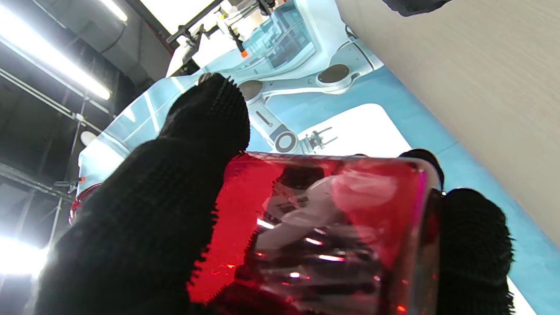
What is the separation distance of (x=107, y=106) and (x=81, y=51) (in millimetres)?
778

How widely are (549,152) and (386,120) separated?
0.402 meters

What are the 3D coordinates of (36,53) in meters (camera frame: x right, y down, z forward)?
(-2.726, -1.164, 3.178)

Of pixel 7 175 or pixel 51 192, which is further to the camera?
pixel 51 192

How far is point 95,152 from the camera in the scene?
45.50 inches

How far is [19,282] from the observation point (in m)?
1.936

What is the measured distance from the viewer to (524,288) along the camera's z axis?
437 millimetres

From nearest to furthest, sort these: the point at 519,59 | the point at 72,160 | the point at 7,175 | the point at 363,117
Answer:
the point at 519,59 → the point at 363,117 → the point at 7,175 → the point at 72,160

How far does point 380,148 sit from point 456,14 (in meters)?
0.366

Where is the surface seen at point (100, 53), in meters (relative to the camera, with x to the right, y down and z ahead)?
(-2.435, -1.415, 3.894)

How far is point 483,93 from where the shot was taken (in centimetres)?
38.8

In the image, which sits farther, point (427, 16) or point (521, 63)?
point (427, 16)

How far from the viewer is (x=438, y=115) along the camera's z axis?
0.586m

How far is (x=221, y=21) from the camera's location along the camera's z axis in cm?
239.6

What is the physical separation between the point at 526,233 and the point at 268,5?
1.999 m

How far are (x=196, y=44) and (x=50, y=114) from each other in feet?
7.645

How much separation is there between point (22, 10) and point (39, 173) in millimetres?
1938

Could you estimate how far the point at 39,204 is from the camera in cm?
275.2

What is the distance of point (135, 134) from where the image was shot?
43.30 inches

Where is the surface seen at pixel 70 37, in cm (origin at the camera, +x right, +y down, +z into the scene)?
(-269.5, -154.5, 367.7)

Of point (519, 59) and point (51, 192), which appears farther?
point (51, 192)

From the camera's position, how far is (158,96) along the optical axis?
1085 millimetres

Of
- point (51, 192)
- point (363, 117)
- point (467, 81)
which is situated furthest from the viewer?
point (51, 192)
